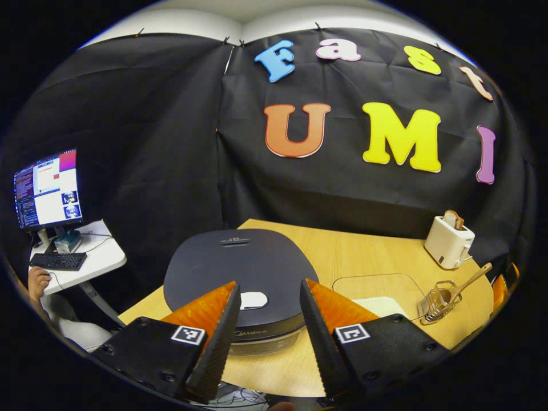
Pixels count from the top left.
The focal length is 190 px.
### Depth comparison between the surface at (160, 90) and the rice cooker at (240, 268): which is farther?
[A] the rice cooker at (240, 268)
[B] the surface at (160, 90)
B

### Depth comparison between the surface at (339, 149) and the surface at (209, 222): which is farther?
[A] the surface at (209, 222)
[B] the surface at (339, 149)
A

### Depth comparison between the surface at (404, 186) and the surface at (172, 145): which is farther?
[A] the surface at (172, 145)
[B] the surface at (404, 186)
A

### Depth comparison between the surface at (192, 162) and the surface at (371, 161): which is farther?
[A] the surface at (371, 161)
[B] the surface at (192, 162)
B

